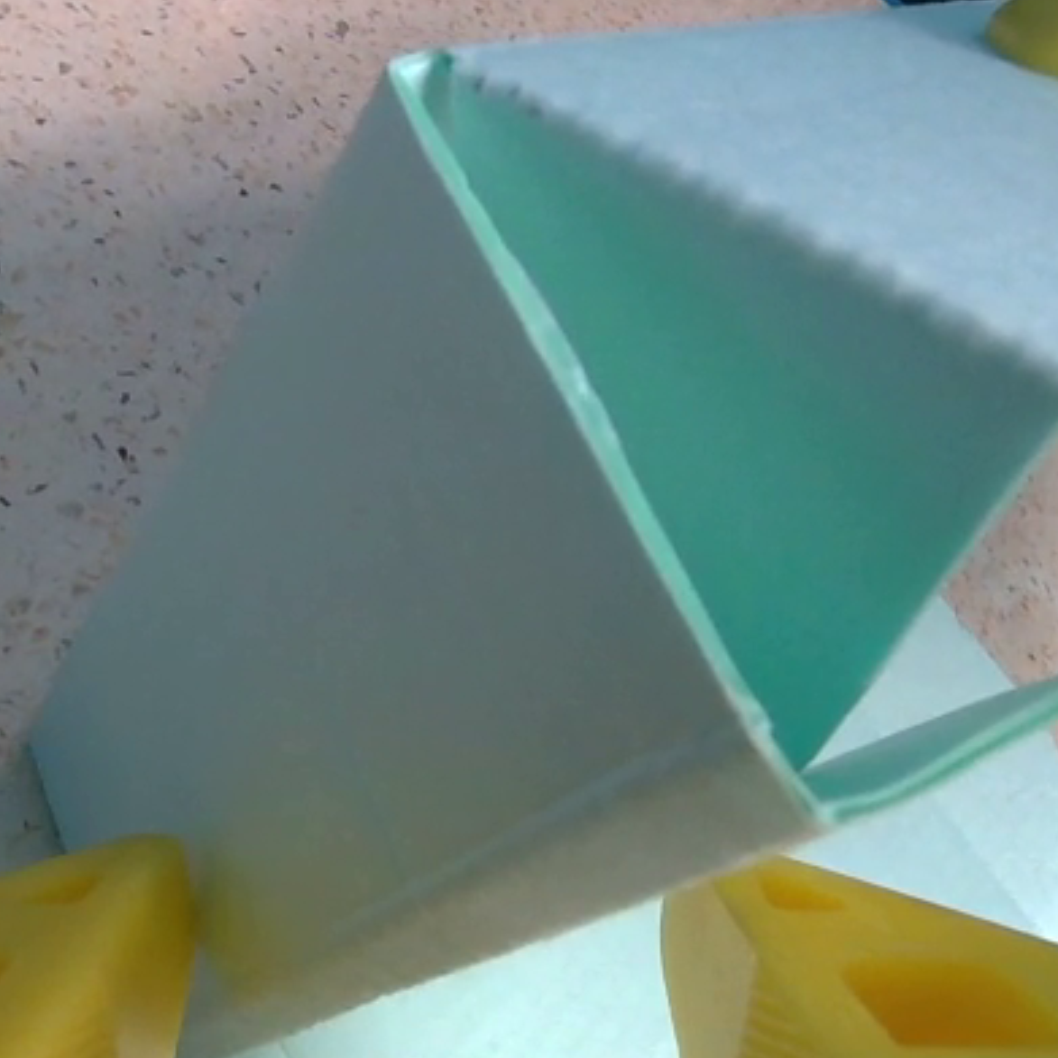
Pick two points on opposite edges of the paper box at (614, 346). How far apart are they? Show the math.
Real span ≈ 4.6 cm
Edges: (502, 48), (801, 840)
Apparent span = √((801 - 502)² + (840 - 48)²) = 847 px
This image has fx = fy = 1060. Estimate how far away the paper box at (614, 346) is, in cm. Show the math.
Distance = focal length · real span / apparent span = 1060 · 4.6 / 847 = 5.8 cm
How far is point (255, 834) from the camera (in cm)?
8.4
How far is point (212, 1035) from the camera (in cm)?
9.9
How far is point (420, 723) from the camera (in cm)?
6.5
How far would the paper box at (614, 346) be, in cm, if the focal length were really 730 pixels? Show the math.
Distance = focal length · real span / apparent span = 730 · 4.6 / 847 = 4.0 cm
